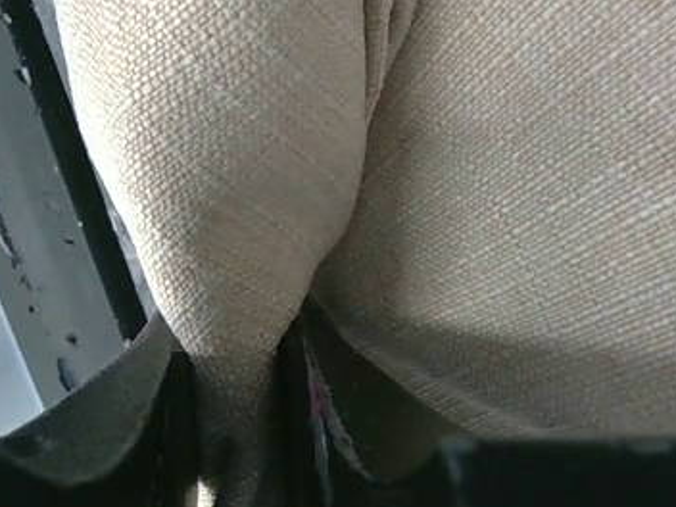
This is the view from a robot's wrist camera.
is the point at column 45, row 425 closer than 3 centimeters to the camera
no
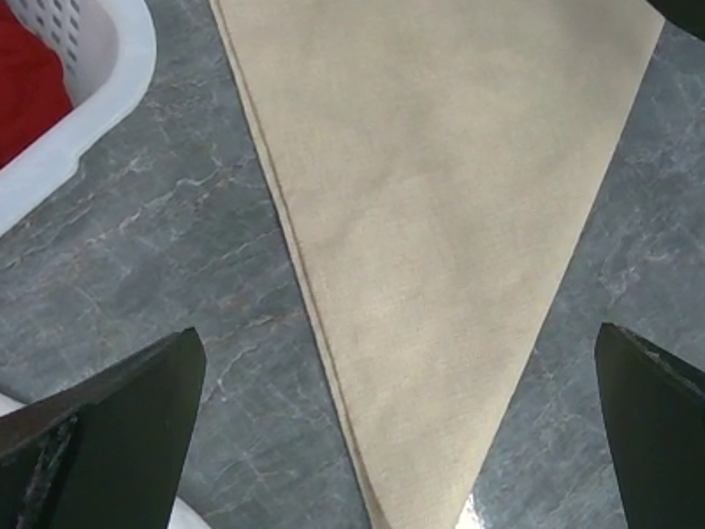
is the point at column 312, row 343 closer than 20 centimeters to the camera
no
